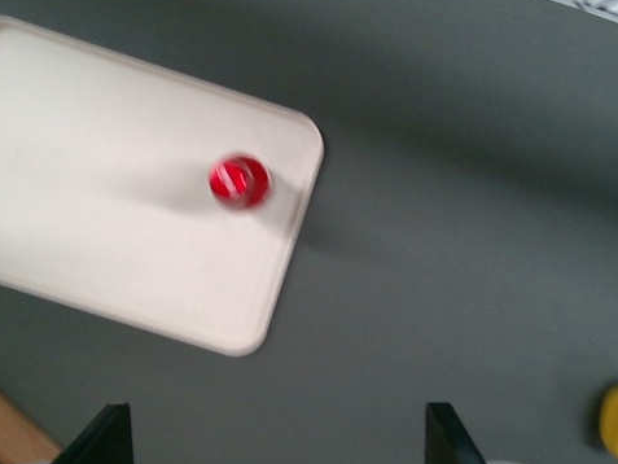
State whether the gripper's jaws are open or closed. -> Open, with a wide gap.
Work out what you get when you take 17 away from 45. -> Taking 17 away from 45 leaves 28.
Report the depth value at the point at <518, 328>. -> 56.4 cm
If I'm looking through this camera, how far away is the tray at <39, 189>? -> 53.0 cm
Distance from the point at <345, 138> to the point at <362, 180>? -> 5.0 cm
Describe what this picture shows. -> A shiny red object sits on a pale, round-cornered tray on a dark grey surface, with dark gripper tips at the bottom edge and part of something yellow at the right.
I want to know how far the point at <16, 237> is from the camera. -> 53.1 cm
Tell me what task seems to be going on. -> A gripper seems to be picking up objects from a table or placing them there, though it isn't holding anything yet.
